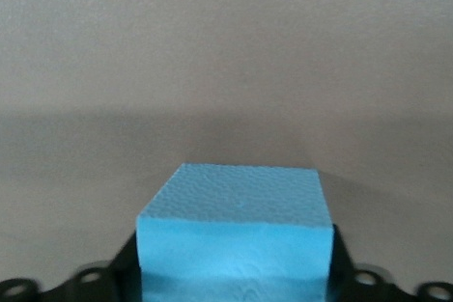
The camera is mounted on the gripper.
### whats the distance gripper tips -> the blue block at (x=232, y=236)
Approximately 57 millimeters.

